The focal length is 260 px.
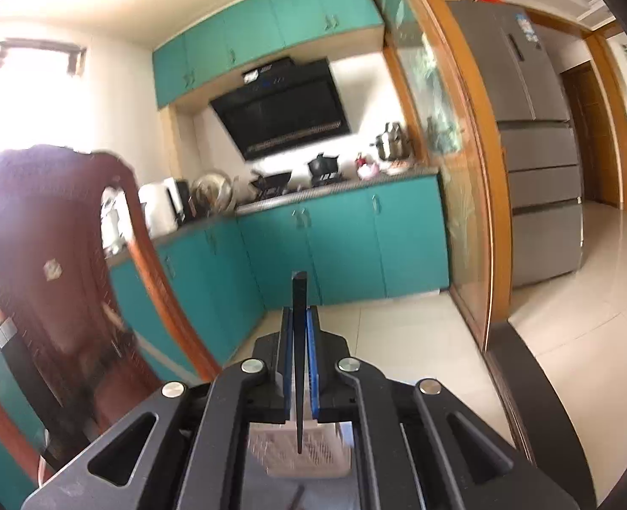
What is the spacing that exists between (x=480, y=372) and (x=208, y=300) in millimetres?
1324

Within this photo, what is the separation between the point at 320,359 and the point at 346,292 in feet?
5.27

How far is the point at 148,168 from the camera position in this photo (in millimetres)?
1525

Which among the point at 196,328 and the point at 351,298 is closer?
the point at 196,328

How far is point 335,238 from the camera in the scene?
61.50 inches

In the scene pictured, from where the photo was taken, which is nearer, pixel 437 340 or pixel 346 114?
pixel 437 340

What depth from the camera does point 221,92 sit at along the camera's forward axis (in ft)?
5.71

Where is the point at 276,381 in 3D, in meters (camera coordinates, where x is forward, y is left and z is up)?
(0.078, 0.012, -0.042)

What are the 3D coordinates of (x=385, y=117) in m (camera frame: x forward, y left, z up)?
(1.738, -0.556, 1.030)

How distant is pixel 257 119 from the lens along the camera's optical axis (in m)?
1.71

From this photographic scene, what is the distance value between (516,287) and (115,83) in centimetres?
302.0

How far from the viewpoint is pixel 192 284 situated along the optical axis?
45.28 inches

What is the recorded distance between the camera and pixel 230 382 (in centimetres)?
7.2

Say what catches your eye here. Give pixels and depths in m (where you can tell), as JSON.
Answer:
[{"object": "teal cabinets", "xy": [347, 245], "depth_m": 1.561}, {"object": "black chopstick", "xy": [299, 296]}]

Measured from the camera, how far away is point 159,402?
6.1 centimetres

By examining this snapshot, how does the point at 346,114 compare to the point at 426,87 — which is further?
the point at 346,114

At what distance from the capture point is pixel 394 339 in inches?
49.75

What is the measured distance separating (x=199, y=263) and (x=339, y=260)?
819 millimetres
